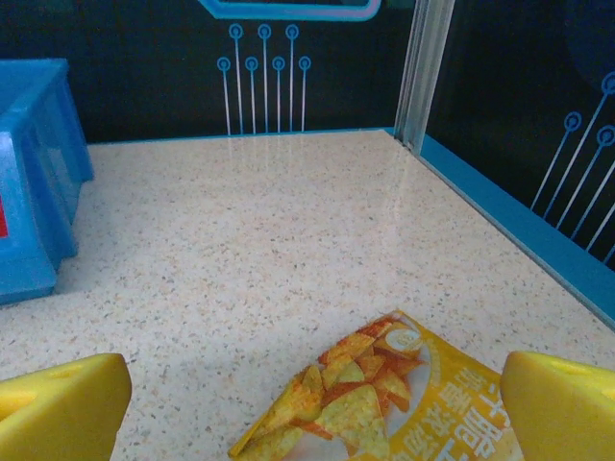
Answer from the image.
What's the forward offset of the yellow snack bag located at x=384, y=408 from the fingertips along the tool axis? Roughly 0.051 m
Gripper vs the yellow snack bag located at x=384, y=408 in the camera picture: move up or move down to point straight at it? Down
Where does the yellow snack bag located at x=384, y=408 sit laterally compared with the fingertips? 0.033 m to the right
